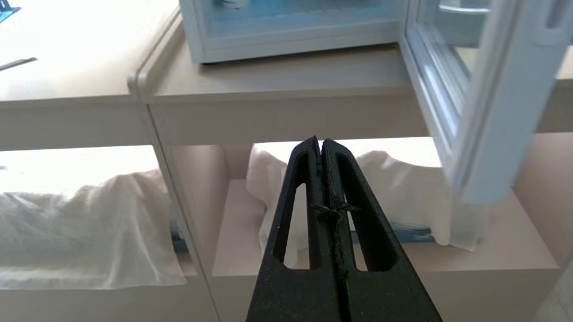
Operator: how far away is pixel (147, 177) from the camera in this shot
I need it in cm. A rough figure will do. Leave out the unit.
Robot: 89
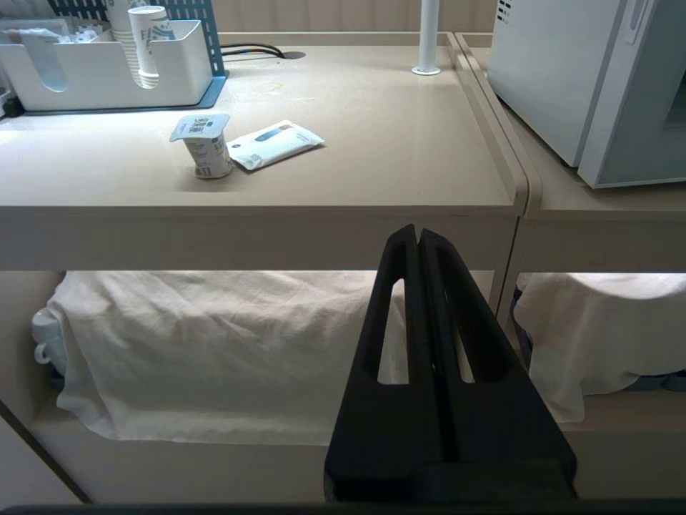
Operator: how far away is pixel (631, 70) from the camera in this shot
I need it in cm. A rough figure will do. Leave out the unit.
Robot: 44
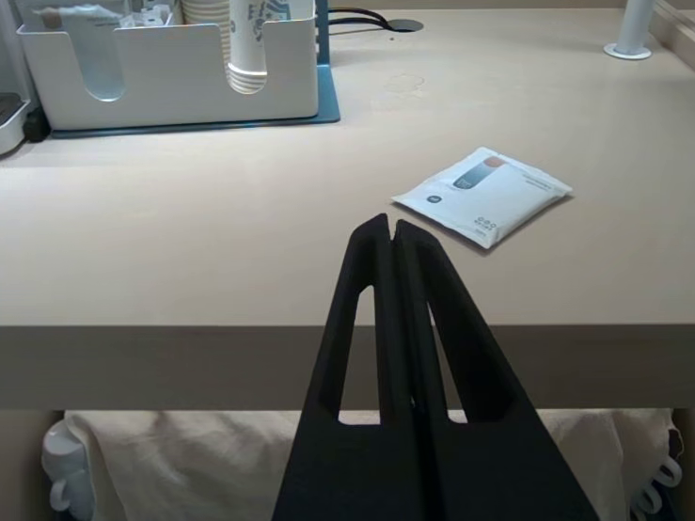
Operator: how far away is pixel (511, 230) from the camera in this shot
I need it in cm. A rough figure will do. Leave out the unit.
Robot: 49
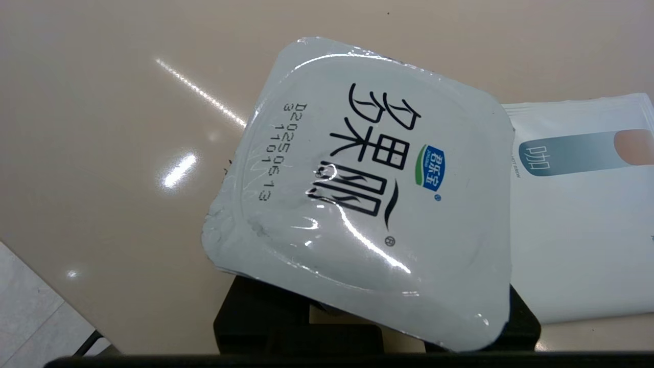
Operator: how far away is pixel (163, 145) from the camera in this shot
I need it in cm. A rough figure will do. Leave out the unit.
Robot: 15
